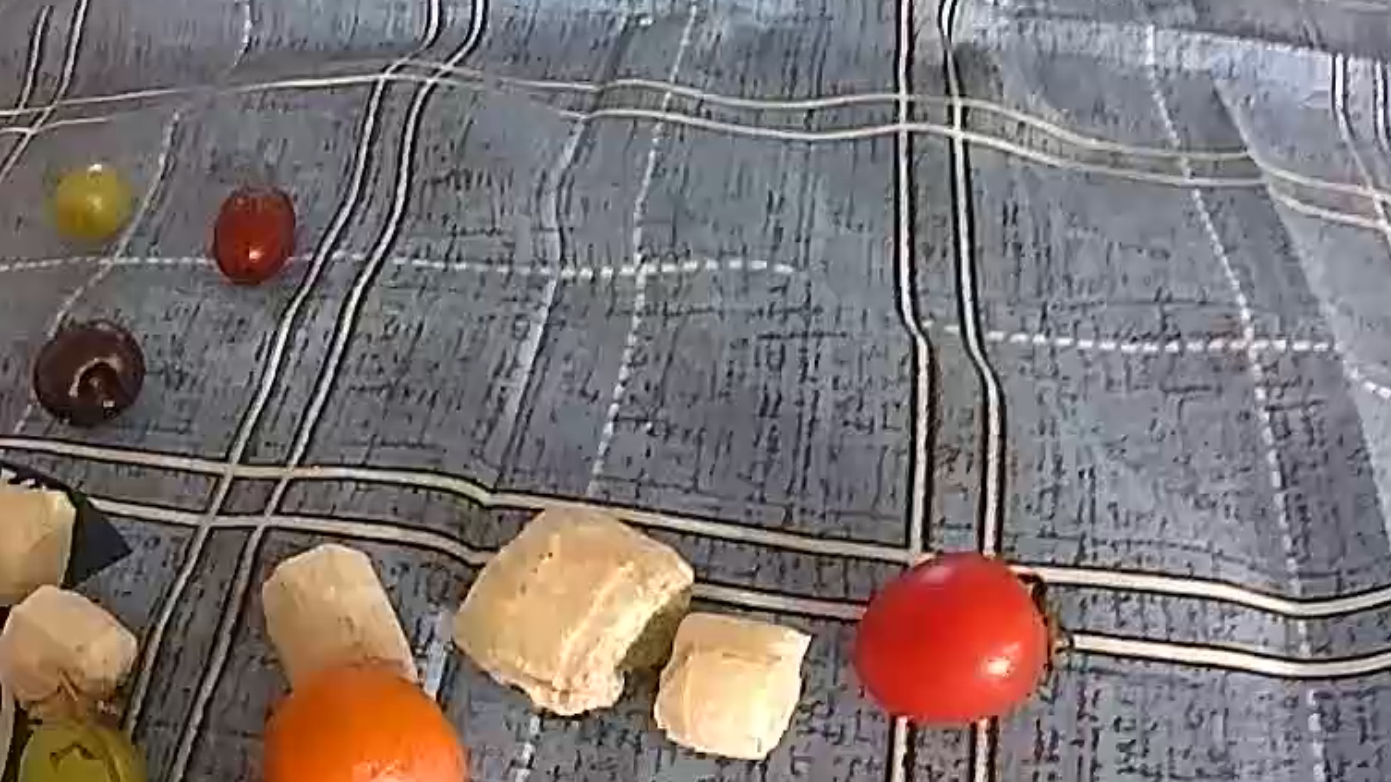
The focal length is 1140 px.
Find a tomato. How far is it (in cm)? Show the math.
Pixel: (954, 644)
Opposite edges: (864, 686), (1034, 601)
Size in the image = sqrt((1034 - 864)^2 + (686 - 601)^2) = 190 px
Physical size: about 3.4 cm
Depth = focal length * physical size / size in the image = 1140 * 3.4 / 190 = 20.4 cm
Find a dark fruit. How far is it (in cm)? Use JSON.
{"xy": [91, 368], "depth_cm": 25.4}
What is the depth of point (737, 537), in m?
0.235
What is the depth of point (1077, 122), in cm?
30.7
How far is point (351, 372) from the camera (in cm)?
27.0
